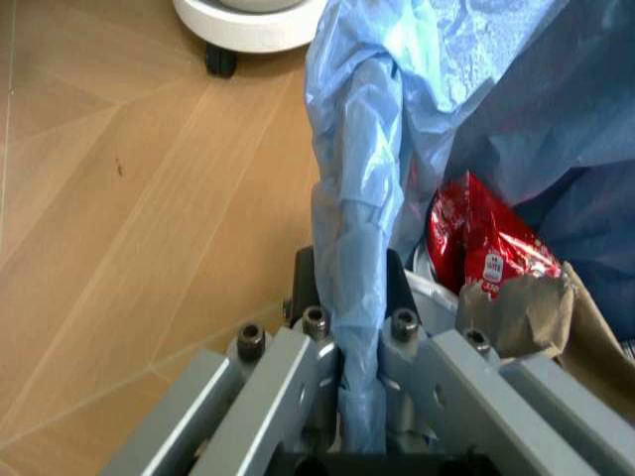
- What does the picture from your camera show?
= A grey gripper holds the bunched edge of a translucent blue plastic bag, with a shiny red wrapper and torn brown cardboard inside the bag, above a wooden floor.
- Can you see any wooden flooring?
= Yes, on the left side.
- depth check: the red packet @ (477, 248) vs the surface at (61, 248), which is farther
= surface at (61, 248)
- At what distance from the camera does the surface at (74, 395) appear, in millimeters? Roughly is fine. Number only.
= 420
